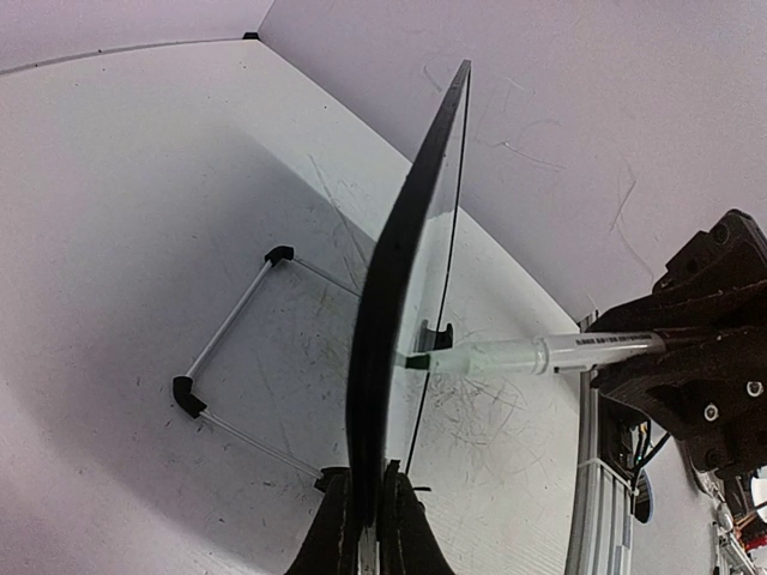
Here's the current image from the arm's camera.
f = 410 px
how far is the marker at pixel (553, 353) away from the gripper tips
Answer in a sentence.
=> The marker at pixel (553, 353) lies roughly 5.5 cm from the fingertips.
